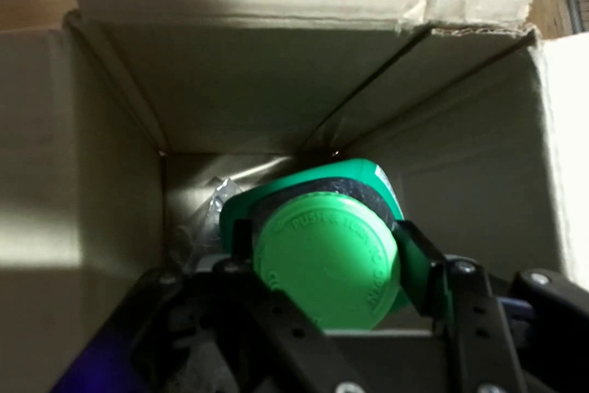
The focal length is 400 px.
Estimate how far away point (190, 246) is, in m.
0.326
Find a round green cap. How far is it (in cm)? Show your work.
Location: (325, 249)
Edges: (274, 212), (391, 304)
Size in the image = √((391 − 274)² + (304 − 212)²) = 149 px
Real size ≈ 5.6 cm
Depth = focal length × real size / size in the image = 400 × 5.6 / 149 = 15.0 cm
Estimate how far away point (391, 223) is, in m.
0.163
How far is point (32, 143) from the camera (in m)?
0.131
